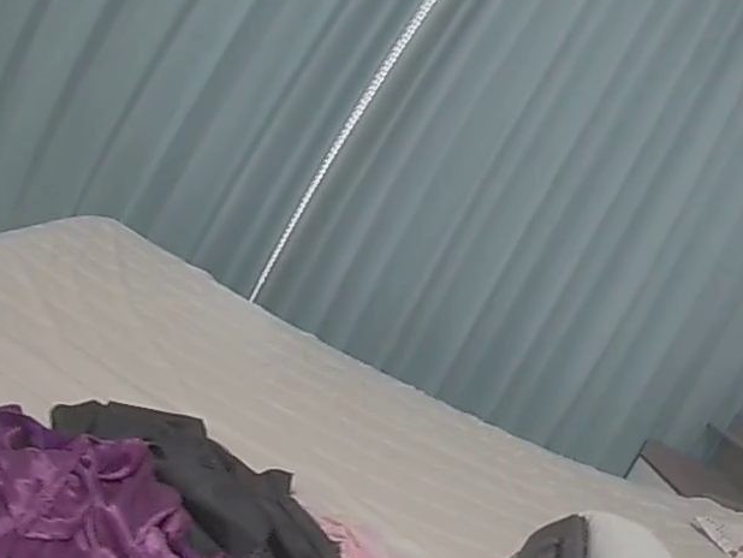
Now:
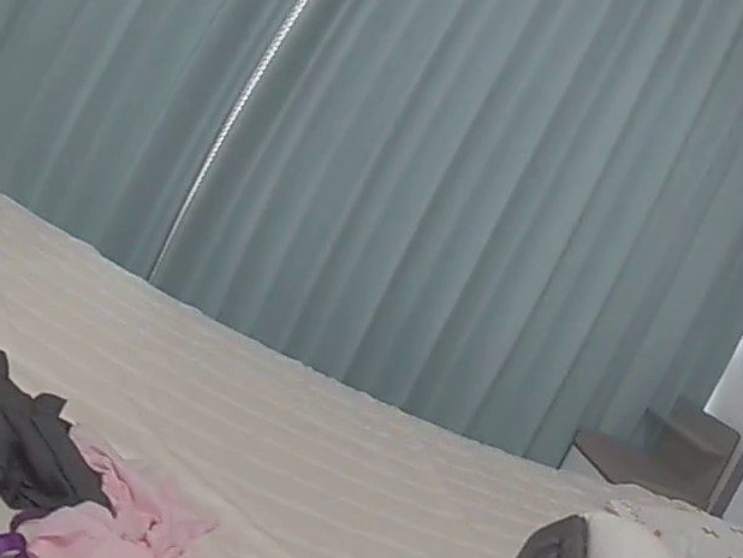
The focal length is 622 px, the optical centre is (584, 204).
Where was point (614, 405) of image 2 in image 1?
[678, 420]
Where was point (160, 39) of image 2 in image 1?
[262, 60]
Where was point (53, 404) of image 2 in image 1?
[283, 480]
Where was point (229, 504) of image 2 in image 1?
[423, 549]
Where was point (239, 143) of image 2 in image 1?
[342, 167]
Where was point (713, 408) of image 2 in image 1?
out of view
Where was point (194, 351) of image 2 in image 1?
[329, 385]
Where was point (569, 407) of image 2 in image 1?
[639, 422]
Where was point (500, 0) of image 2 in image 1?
[597, 34]
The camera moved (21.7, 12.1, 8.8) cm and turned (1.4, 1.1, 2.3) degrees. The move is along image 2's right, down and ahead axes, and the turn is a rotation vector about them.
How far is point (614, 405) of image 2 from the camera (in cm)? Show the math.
In image 1: (678, 420)
Lens distortion: too large to triangulate
Depth by eye ≈ 188.1 cm
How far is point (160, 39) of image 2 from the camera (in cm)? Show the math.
In image 1: (262, 60)
Lens distortion: too large to triangulate
Depth by eye ≈ 137.9 cm
